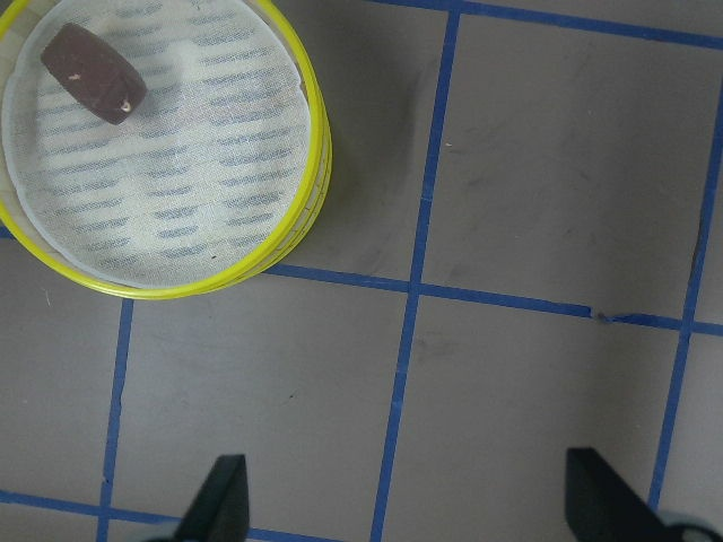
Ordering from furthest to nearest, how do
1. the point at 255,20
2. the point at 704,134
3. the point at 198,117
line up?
the point at 704,134 > the point at 198,117 > the point at 255,20

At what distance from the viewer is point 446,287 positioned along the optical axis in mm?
447

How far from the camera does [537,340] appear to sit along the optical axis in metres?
0.449

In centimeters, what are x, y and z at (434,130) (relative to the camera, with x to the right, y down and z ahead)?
(5.5, -11.5, 43.8)

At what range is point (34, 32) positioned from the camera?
1.124 ft

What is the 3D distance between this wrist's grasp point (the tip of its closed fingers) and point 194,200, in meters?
0.258

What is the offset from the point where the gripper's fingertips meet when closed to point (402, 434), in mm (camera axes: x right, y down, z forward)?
(19, 85, 296)

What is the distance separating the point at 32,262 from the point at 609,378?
50.8 centimetres

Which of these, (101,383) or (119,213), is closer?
(119,213)

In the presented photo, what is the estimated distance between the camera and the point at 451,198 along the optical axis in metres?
0.442

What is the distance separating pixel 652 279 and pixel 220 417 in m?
0.389

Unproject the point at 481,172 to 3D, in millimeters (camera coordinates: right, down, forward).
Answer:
(95, -80, 440)

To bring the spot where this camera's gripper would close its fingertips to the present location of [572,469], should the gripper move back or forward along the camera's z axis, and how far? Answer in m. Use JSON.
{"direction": "back", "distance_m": 0.019}

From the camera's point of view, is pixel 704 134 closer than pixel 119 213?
No

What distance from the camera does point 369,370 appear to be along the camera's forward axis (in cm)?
45.2

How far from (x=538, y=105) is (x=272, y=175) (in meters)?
0.233

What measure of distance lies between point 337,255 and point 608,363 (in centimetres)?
25.1

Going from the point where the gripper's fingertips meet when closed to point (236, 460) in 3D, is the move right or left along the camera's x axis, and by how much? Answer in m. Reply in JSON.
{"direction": "left", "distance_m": 0.046}

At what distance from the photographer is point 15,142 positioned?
347 millimetres

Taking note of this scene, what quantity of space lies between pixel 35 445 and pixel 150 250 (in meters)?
0.246

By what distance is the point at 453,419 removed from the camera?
45.4 cm

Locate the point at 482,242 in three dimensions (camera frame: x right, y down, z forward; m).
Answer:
(0.097, -0.022, 0.444)

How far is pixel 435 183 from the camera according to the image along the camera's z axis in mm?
441

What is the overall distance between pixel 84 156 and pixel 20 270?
0.163 meters

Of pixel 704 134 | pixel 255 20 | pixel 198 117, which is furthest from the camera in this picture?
pixel 704 134

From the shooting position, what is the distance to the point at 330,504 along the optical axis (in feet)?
1.511

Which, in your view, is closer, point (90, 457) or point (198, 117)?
point (198, 117)
